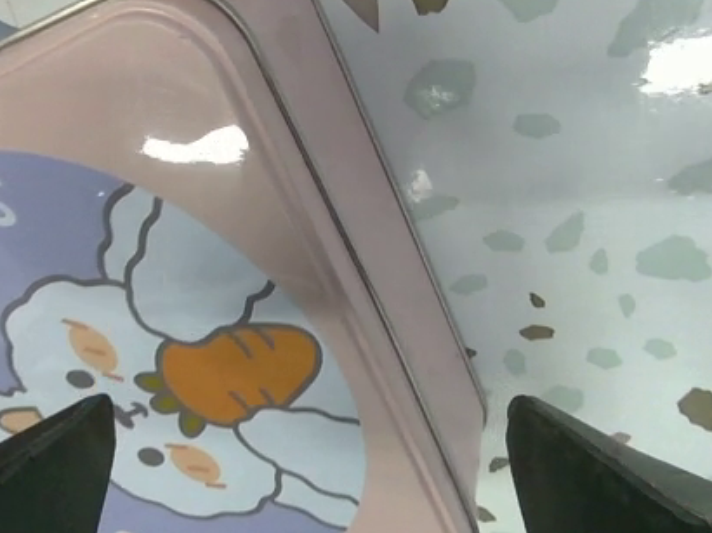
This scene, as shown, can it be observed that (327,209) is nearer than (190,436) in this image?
Yes

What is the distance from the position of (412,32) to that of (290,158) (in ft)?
0.197

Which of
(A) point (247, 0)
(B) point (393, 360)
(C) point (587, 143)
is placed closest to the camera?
(A) point (247, 0)

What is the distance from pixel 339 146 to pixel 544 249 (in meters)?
0.074

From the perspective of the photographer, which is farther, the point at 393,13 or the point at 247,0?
the point at 393,13

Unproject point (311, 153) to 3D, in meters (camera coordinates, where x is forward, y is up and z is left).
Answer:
(0.146, 0.023, 0.009)

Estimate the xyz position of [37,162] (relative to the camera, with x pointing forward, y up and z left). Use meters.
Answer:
(0.149, 0.023, 0.070)

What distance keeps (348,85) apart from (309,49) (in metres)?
0.022

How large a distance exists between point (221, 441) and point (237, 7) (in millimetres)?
110

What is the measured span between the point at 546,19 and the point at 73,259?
0.126 m

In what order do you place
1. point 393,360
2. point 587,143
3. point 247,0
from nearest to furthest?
point 247,0 → point 393,360 → point 587,143

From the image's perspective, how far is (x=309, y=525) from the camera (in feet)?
0.632

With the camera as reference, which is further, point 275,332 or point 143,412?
point 143,412

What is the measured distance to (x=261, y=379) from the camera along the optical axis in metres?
0.167

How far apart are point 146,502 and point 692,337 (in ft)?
0.573

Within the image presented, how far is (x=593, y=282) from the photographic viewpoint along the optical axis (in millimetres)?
205

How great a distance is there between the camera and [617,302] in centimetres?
20.7

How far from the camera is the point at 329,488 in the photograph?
0.183 m

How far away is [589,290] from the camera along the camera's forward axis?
20.7 centimetres

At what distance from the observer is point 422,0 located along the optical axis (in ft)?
0.570

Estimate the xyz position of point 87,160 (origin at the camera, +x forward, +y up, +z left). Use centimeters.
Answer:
(14.6, 2.3, 5.8)

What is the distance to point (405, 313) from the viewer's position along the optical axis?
0.586 ft

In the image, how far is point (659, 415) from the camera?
0.742ft
